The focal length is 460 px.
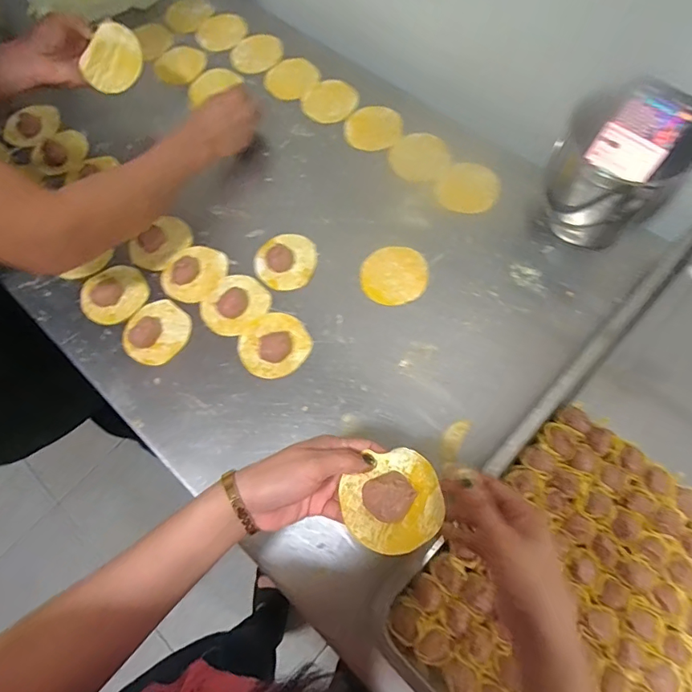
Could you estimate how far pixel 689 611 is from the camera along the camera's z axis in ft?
1.33

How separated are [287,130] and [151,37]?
11.65 inches

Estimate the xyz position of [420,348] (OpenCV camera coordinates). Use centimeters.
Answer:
(8.8, 0.3, 54.8)

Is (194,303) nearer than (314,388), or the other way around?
(314,388)

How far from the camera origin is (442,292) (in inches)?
22.36

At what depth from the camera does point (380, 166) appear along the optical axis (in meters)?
0.65

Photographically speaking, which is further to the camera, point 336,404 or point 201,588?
point 201,588

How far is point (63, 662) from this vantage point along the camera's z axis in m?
0.29

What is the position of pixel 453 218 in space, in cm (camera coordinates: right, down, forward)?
(14.1, -16.7, 60.6)

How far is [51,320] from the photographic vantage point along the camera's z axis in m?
0.59

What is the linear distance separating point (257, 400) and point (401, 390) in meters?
0.17

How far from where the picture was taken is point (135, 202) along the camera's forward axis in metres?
0.50

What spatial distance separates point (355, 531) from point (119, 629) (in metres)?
0.17

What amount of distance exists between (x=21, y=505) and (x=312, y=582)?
1.26 metres

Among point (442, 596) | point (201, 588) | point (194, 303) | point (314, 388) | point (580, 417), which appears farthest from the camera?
point (201, 588)

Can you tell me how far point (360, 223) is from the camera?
2.029 feet

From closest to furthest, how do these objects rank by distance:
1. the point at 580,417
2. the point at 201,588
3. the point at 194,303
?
the point at 580,417 → the point at 194,303 → the point at 201,588

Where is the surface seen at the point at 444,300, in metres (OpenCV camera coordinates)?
(0.120, -0.055, 0.565)

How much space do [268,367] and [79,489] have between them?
1011 mm

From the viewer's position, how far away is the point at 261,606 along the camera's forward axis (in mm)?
1111

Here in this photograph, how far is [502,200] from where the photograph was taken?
62.6cm

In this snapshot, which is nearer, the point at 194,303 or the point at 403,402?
the point at 403,402

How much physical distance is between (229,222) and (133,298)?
0.16 meters
